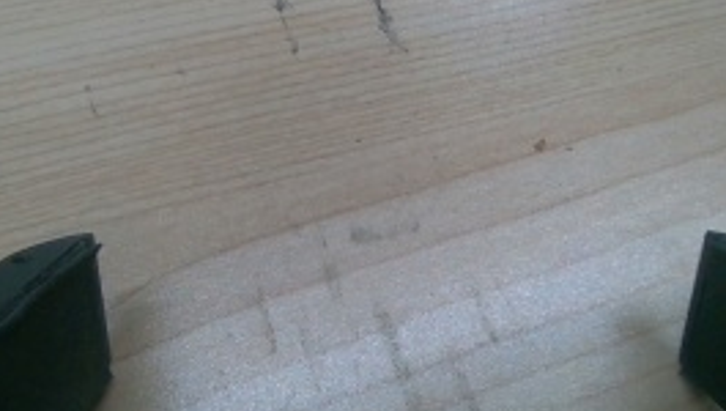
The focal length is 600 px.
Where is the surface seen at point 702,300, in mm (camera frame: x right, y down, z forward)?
(45, 13, 81)

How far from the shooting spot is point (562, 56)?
12.9 cm

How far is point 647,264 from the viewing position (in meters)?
0.108

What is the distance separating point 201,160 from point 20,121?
0.039m

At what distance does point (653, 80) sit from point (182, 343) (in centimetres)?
10.8

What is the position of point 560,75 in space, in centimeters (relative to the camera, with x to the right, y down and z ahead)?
(4.1, -2.7, 12.7)

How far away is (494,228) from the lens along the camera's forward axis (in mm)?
110

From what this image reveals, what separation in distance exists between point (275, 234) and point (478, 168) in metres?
0.041

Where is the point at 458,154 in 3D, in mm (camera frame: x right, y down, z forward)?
(18, -10, 117)

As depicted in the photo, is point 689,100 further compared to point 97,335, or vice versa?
point 689,100

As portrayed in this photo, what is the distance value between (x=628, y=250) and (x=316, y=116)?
2.51 inches

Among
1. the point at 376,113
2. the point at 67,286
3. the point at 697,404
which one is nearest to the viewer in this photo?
the point at 67,286

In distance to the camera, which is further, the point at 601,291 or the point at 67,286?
the point at 601,291

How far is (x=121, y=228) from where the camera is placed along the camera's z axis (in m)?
0.107

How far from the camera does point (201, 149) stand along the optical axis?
0.115 m

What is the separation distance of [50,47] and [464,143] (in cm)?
9.0

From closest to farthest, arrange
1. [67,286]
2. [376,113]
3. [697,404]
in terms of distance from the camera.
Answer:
[67,286] < [697,404] < [376,113]

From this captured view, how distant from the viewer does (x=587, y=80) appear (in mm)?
127

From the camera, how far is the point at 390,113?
0.397 feet

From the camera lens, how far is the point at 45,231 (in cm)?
10.6

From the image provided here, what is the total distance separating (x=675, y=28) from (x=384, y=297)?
0.296ft

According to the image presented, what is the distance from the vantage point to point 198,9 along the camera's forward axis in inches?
5.20
